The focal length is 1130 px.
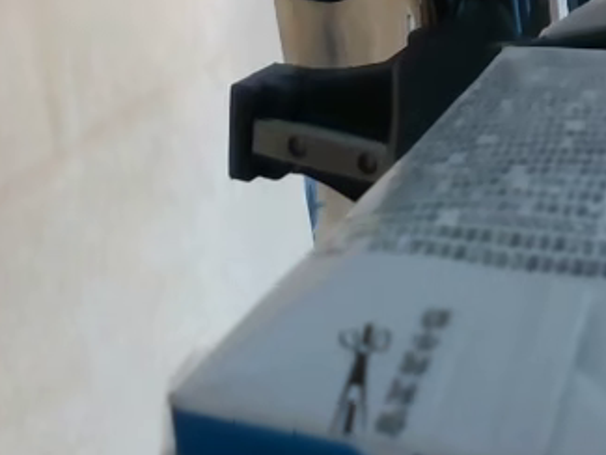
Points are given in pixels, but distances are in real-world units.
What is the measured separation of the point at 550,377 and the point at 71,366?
391 millimetres

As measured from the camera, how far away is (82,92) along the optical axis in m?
0.481

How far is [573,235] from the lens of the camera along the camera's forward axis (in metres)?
0.097

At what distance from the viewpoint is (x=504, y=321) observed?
0.084 metres

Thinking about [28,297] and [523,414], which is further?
[28,297]

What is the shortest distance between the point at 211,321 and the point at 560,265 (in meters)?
0.515

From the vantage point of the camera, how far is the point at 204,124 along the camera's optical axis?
0.611m

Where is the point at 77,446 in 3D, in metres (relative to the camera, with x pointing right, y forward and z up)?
(-0.086, 0.450, -0.085)

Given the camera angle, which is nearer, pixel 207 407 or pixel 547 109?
pixel 207 407

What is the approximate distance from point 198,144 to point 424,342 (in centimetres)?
52.7

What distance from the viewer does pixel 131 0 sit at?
21.13 inches

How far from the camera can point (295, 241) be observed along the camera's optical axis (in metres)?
0.757

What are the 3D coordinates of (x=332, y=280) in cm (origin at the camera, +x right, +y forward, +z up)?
(0.2, 9.1, -0.4)

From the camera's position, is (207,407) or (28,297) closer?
(207,407)

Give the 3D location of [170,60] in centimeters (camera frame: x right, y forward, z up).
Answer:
(-6.5, 57.6, 8.2)

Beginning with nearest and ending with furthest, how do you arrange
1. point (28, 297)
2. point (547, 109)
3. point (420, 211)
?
point (420, 211) < point (547, 109) < point (28, 297)

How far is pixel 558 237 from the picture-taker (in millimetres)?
96

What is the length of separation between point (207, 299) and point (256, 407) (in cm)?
52.1

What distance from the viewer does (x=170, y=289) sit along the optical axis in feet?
1.811

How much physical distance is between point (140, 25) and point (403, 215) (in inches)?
18.06

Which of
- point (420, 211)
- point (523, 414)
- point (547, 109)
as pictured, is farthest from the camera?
point (547, 109)

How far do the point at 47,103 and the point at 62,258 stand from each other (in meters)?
0.060

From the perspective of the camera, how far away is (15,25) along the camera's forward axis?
43.3 centimetres
